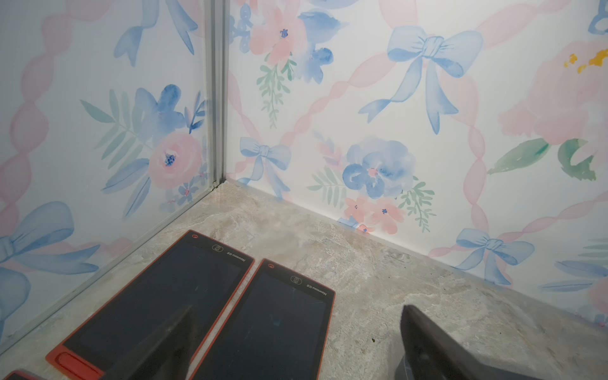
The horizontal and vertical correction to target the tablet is 0.031 m to the left and 0.217 m down.
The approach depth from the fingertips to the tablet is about 0.142 m.
